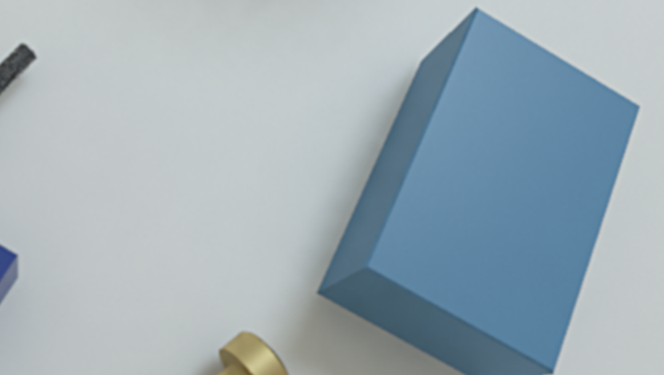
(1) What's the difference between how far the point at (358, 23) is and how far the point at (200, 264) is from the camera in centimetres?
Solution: Looks like 4.3 centimetres.
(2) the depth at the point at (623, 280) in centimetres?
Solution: Maybe 26.2 centimetres.
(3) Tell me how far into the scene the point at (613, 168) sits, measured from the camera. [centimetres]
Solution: The camera is 23.0 centimetres from the point at (613, 168).
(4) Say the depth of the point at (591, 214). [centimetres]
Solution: Depth: 22.2 centimetres.
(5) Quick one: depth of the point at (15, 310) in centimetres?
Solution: I'd say 19.2 centimetres.
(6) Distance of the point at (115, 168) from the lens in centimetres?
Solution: Around 21.3 centimetres.
